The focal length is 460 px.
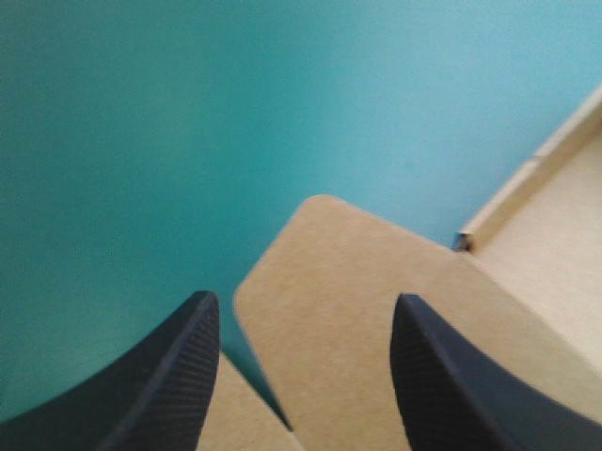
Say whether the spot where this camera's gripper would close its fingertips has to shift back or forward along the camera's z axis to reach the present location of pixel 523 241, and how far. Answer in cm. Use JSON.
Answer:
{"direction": "forward", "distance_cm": 23.7}

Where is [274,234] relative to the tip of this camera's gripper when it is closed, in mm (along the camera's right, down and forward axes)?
(-24, -5, 285)

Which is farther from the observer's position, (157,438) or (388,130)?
(388,130)

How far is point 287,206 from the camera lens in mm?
411

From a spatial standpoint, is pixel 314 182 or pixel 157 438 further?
pixel 314 182

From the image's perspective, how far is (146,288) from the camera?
41.8 cm

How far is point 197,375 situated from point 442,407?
5.1cm

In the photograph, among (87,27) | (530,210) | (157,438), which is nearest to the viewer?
(157,438)

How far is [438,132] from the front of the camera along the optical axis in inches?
15.81

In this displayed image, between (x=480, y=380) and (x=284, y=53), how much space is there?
0.42 m

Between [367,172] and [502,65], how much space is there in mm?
149

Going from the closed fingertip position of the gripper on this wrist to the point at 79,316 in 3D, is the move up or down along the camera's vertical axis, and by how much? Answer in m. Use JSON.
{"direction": "down", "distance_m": 0.070}

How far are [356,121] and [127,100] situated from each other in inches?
9.31

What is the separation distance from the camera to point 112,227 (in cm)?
44.1

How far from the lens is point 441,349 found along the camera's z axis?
0.297ft

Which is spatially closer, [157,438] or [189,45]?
[157,438]

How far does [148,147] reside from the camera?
457 mm

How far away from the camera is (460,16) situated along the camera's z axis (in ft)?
1.40

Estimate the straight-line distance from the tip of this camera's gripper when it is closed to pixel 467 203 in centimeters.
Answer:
29.4

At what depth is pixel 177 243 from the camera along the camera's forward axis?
1.389 feet

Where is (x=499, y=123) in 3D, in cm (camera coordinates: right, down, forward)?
(16.7, -6.7, 39.3)

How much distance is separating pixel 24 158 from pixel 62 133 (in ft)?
0.15

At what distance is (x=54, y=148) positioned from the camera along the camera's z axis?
0.48 m

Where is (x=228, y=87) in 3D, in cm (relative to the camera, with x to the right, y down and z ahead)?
(-7.0, -11.4, 45.6)

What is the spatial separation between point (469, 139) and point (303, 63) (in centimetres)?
17.0

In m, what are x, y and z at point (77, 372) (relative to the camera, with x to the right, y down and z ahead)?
(-0.194, 0.148, 0.410)

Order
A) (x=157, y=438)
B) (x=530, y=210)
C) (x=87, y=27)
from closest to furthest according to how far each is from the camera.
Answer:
(x=157, y=438) → (x=530, y=210) → (x=87, y=27)
